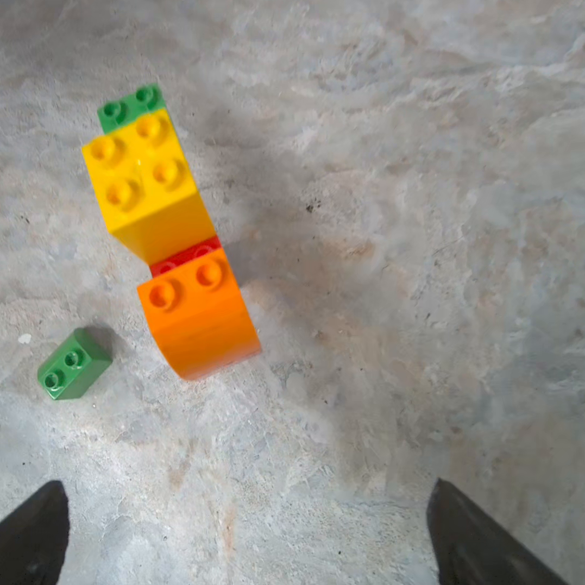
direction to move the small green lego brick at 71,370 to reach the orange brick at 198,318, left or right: right
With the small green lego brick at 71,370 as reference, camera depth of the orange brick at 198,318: closer.
